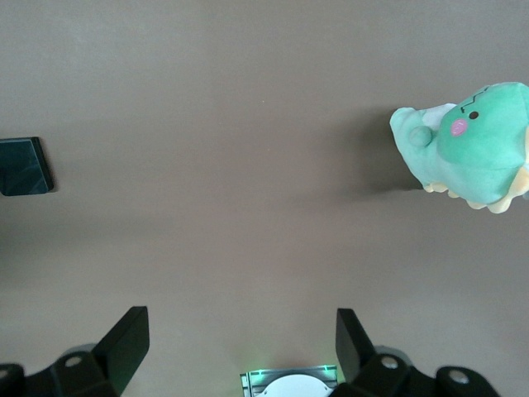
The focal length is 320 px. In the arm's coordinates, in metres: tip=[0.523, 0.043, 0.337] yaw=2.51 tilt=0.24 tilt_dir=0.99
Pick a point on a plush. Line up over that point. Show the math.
Plush: pixel (465, 149)
Going straight down, the gripper lands at: (253, 161)
Offset right in the picture ≈ 0.219 m
Offset up in the picture ≈ 0.048 m
Picture right, in the arm's axes = (cos(yaw), sin(yaw)) = (cos(2.51), sin(2.51)) = (-0.807, 0.590)
Picture up, in the arm's axes = (-sin(yaw), cos(yaw)) = (-0.590, -0.807)
Move = offset right × picture right + offset up × picture up = 0.219 × (-0.807, 0.590) + 0.048 × (-0.590, -0.807) = (-0.205, 0.090) m
Goal = tip + move = (0.523, 0.043) + (-0.205, 0.090) = (0.318, 0.133) m
Distance to move = √((-0.205)² + 0.090²) = 0.224 m
Already lined up (within 0.02 m)? 0.224 ≥ 0.02, so no
